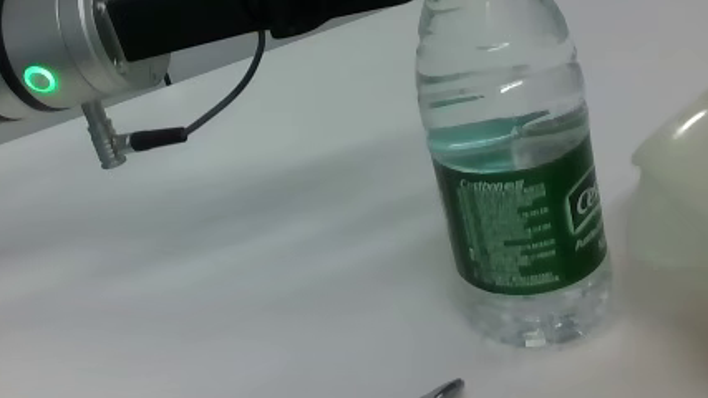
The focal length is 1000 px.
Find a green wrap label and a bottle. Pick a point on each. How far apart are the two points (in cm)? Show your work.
Green wrap label: pixel (524, 228), depth ≈ 36.5 cm
Bottle: pixel (498, 75), depth ≈ 35.1 cm
Gap in the image plane ≈ 5.6 cm
Depth gap = 36.5 - 35.1 = 1.4 cm
Total distance = √(gap in the image plane² + depth gap²) = √(5.6² + 1.4²) = 5.8 cm
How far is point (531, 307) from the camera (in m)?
0.38
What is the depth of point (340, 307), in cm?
45.1
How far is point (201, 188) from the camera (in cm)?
59.5
